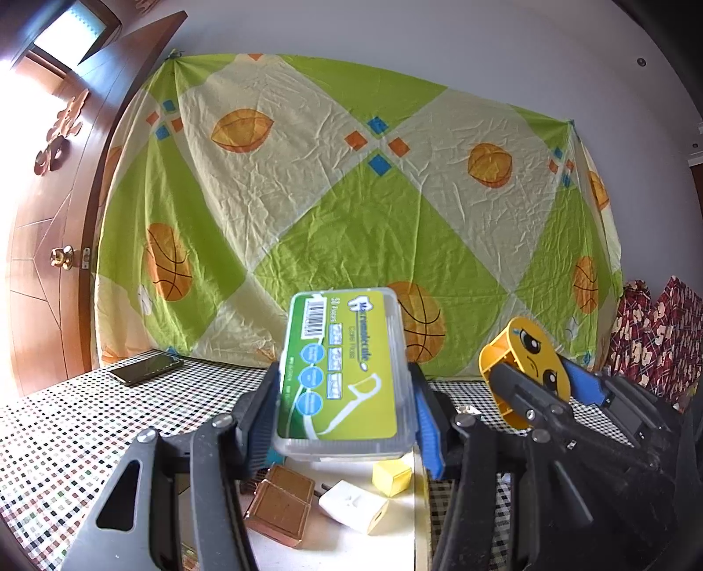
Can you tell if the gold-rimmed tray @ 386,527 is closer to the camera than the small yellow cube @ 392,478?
yes
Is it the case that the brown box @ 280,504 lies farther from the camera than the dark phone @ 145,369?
no
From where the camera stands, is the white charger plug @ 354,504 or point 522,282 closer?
white charger plug @ 354,504
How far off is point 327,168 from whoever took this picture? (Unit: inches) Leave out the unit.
18.9
